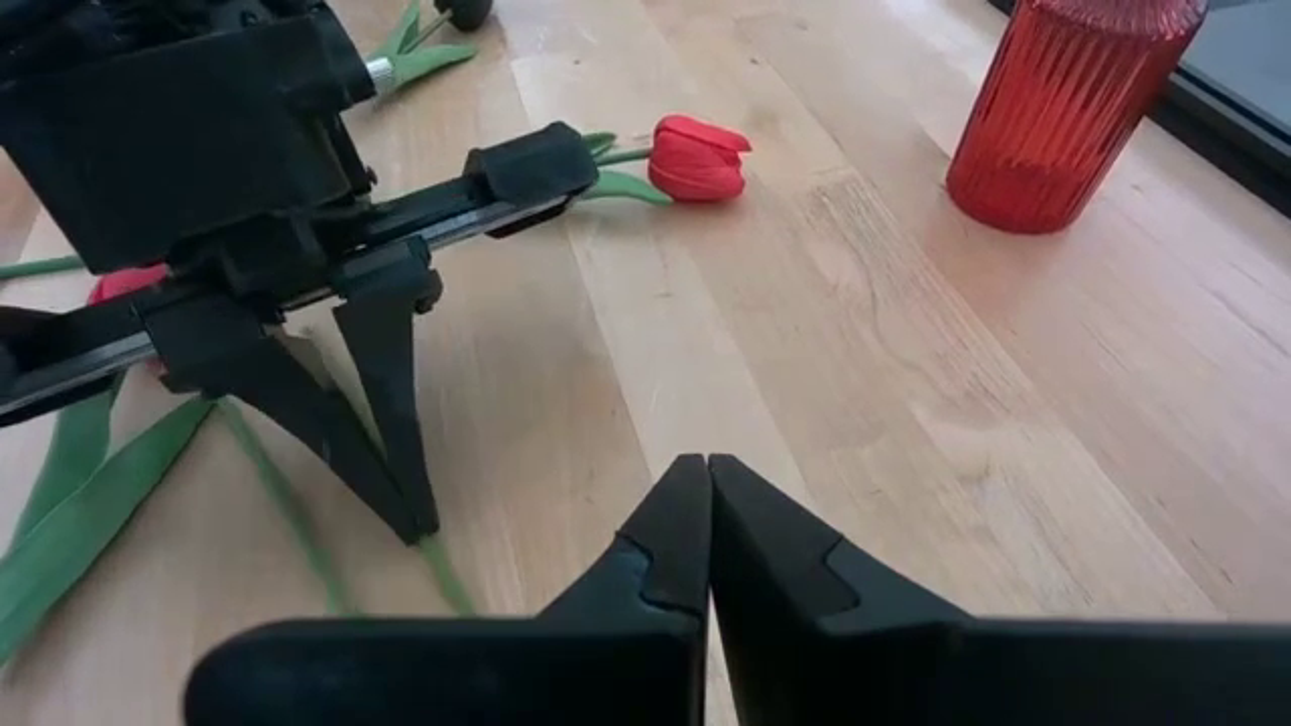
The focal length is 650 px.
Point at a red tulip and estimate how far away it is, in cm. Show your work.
Pixel: (694, 156)
Edges: (651, 152), (742, 170)
Size in pixels = √((742 − 651)² + (170 − 152)²) = 93 px
Actual size ≈ 4.1 cm
Distance from the camera = focal length × actual size / size in pixels = 650 × 4.1 / 93 = 28.7 cm
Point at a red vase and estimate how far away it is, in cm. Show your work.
Pixel: (1068, 101)
Edges: (997, 53), (1130, 136)
Size in pixels = √((1130 − 997)² + (136 − 53)²) = 157 px
Actual size ≈ 5.8 cm
Distance from the camera = focal length × actual size / size in pixels = 650 × 5.8 / 157 = 24.0 cm
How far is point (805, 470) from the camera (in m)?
0.214
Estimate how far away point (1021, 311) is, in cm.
25.4
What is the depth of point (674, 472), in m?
0.097
